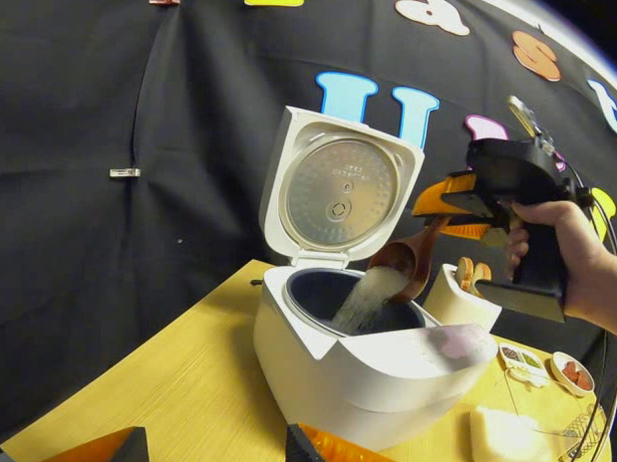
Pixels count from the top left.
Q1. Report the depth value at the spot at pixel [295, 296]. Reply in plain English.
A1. Estimated at 43.2 cm.

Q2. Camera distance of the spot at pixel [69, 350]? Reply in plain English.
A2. Roughly 64.3 cm from the viewpoint.

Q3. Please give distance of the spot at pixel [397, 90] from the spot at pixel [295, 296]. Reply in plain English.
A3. About 70.2 cm.

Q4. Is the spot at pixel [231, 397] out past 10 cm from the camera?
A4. Yes

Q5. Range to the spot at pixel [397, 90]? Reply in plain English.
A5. Depth: 77.6 cm.

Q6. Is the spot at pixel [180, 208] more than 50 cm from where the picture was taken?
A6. Yes

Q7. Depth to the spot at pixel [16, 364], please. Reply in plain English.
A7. It's about 46.3 cm away.

